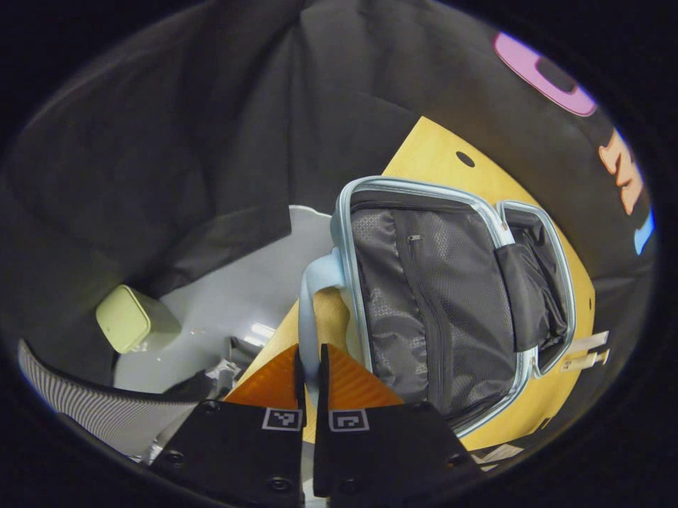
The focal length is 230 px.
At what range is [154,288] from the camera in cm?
61.3

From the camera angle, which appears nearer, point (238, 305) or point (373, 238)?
point (373, 238)

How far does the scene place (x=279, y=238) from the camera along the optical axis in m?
0.970

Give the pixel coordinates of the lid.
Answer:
(430,296)

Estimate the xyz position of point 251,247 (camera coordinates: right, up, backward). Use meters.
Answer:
(-0.360, 0.033, -0.877)

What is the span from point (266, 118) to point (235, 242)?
0.523m

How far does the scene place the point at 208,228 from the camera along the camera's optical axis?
65.9cm

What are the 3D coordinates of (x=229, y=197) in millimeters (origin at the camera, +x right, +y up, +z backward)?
(-340, 203, -629)

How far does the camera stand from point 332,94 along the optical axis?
48.5 cm

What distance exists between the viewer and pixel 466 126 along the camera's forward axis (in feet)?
1.428

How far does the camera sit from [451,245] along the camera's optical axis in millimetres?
254

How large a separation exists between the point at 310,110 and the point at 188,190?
43.9cm

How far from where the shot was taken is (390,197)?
237mm

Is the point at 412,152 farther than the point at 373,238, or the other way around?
the point at 412,152

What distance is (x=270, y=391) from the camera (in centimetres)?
8.3

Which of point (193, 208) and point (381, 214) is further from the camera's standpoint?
point (193, 208)

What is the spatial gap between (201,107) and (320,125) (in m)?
0.394

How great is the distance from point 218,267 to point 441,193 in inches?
33.16
